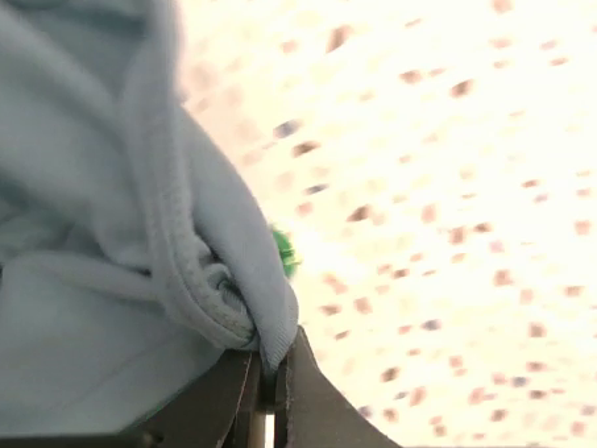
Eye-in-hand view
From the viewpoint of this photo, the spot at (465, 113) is four hundred eighty-eight millimetres away.
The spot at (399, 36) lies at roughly four hundred fifty-seven millimetres from the camera.
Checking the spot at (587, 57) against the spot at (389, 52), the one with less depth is the spot at (389, 52).
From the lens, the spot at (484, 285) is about four hundred ninety-nine millimetres away.
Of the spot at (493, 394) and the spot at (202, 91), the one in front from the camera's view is the spot at (202, 91).
